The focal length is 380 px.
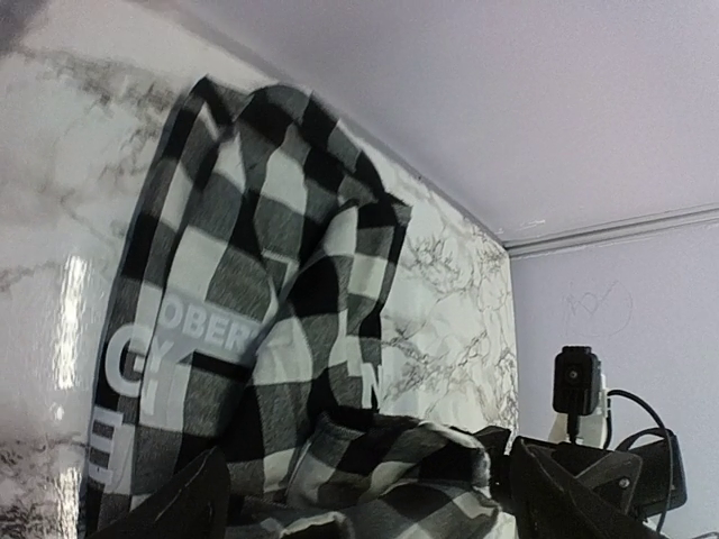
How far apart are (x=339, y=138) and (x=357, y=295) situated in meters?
0.136

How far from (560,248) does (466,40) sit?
0.587 m

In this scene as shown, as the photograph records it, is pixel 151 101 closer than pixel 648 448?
Yes

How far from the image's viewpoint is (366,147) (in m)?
0.381

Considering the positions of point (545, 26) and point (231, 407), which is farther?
point (545, 26)

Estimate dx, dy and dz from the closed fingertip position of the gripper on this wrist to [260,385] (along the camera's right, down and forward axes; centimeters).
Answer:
(-5.7, 0.4, 9.5)

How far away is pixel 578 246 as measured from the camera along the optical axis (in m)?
0.715

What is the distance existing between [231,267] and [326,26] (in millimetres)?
205

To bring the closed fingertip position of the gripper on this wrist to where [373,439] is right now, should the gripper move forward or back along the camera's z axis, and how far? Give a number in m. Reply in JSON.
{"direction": "forward", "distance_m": 0.112}

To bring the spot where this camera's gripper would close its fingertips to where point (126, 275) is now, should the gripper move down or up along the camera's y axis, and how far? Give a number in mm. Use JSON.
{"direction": "up", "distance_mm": 54}

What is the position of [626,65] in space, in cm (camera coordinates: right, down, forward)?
(25.2, -20.5, 26.9)

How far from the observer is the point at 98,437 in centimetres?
13.9

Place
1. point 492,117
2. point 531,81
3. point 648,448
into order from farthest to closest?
point 492,117, point 531,81, point 648,448

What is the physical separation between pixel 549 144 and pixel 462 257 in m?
0.204

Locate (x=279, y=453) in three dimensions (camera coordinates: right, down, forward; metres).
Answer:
(-0.048, 0.096, 0.189)

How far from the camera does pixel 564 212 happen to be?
2.035 ft

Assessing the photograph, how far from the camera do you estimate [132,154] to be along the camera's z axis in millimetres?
183

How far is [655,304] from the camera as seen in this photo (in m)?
0.600

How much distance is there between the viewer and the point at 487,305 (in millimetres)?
594

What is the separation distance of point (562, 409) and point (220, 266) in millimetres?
266

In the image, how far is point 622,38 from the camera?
23.8cm

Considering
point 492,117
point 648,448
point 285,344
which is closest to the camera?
point 285,344

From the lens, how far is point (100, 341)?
6.20 inches

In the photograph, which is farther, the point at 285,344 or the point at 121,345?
the point at 285,344

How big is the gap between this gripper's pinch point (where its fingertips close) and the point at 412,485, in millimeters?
113

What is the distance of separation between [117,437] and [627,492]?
11.65 inches

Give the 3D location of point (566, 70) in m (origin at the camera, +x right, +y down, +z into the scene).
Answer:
(0.191, -0.198, 0.291)
